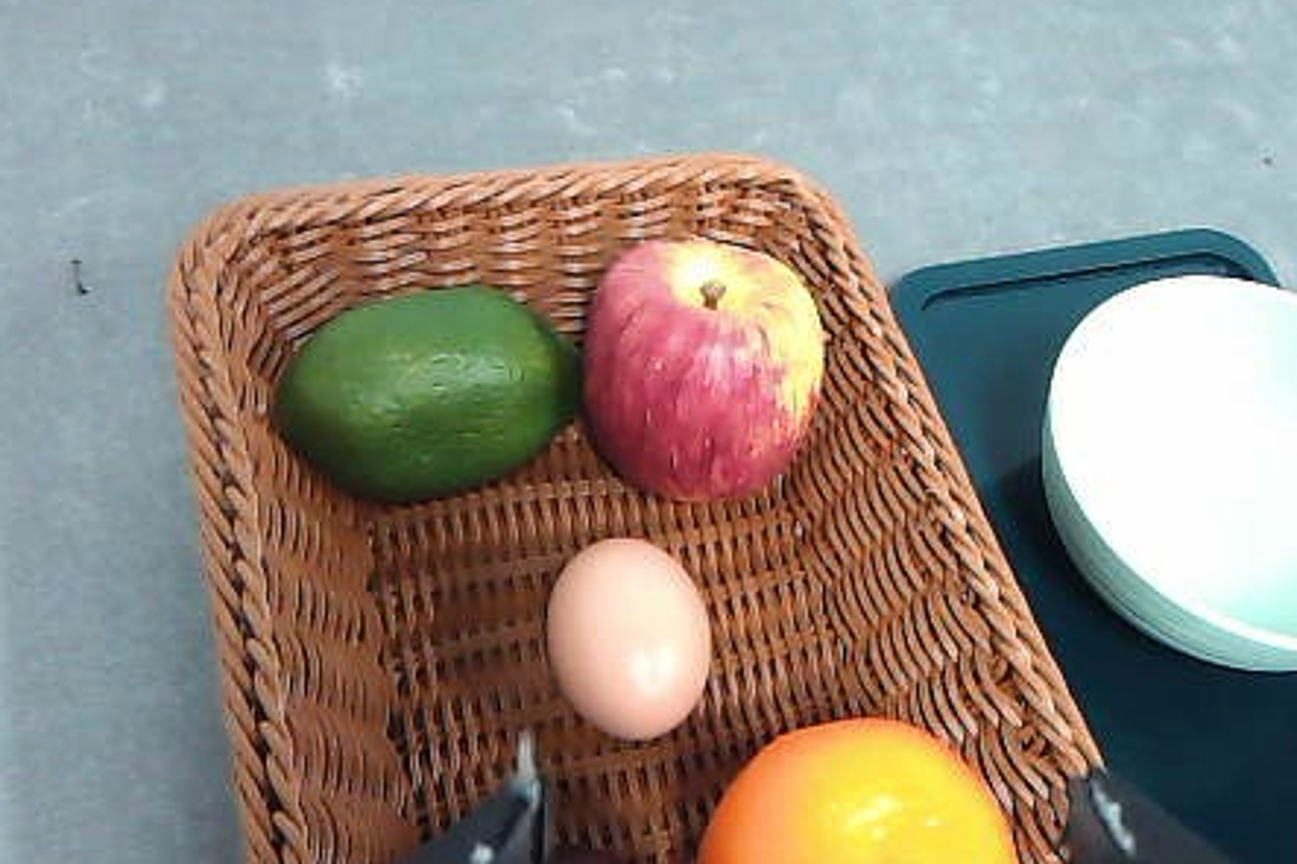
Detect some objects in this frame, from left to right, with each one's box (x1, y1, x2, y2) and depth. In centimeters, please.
green avocado: [272, 284, 580, 501]; 35.9 cm
brown egg: [547, 539, 711, 741]; 34.6 cm
red apple: [586, 240, 823, 501]; 36.2 cm

